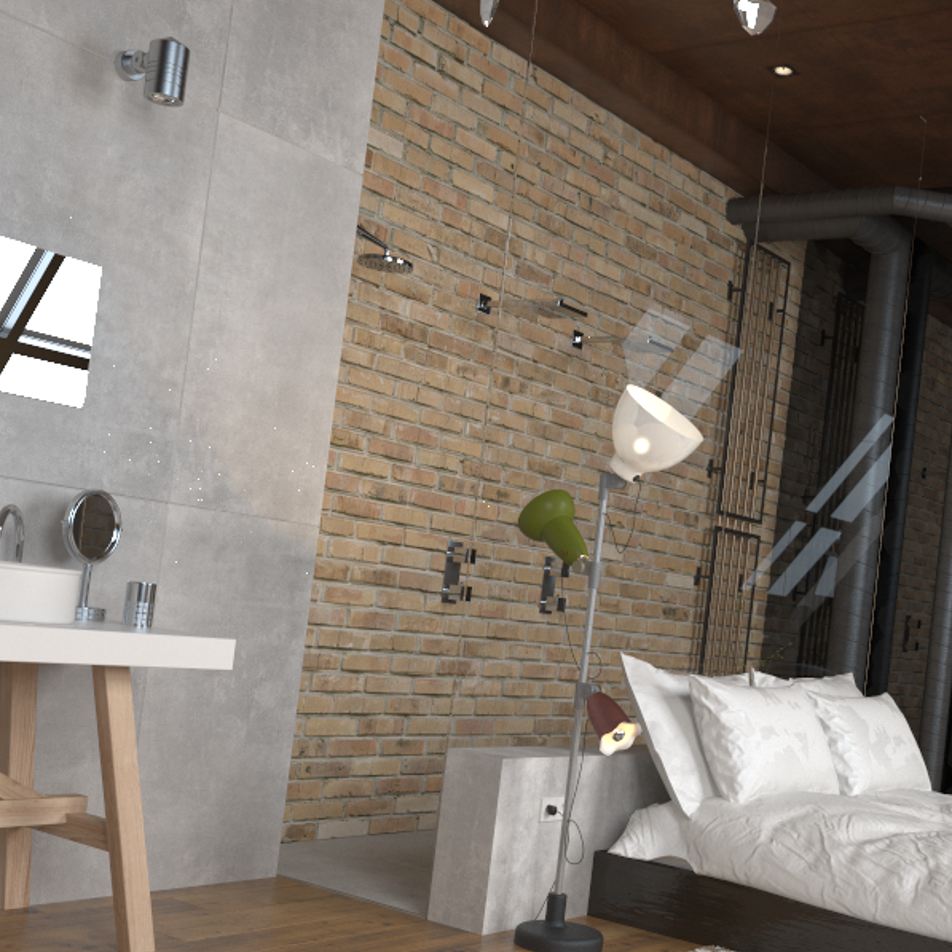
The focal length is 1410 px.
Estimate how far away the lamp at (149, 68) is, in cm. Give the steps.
Endpoints: (115, 66), (188, 66)
Real span ~ 19.1 cm
Span in the image = 188 - 115 = 73 px
Distance from the camera = focal length * real span / span in the image = 1410 * 19.1 / 73 = 368.9 cm
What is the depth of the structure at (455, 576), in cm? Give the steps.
Endpoints: (461, 541), (453, 604)
Real span ~ 25.1 cm
Span in the image = sqrt((461 - 453)**2 + (604 - 541)**2) = 64 px
Distance from the camera = focal length * real span / span in the image = 1410 * 25.1 / 64 = 553.0 cm
